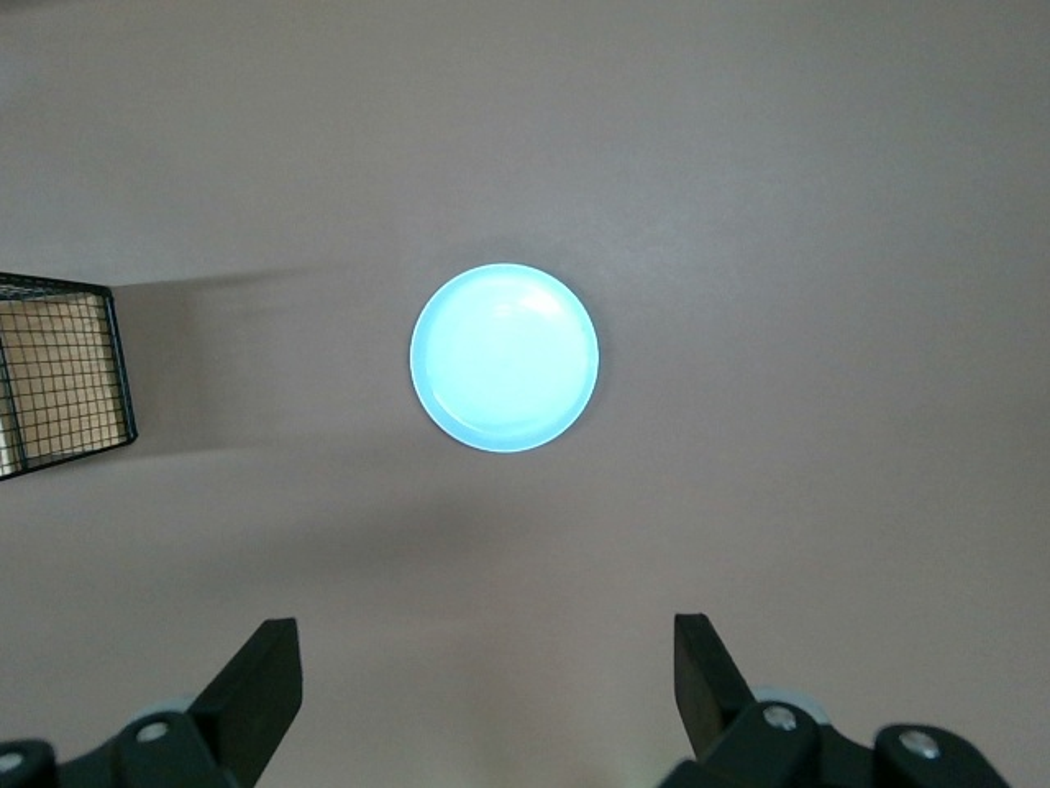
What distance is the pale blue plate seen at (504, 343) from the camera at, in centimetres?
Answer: 63.2
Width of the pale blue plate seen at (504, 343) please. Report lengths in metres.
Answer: 0.185
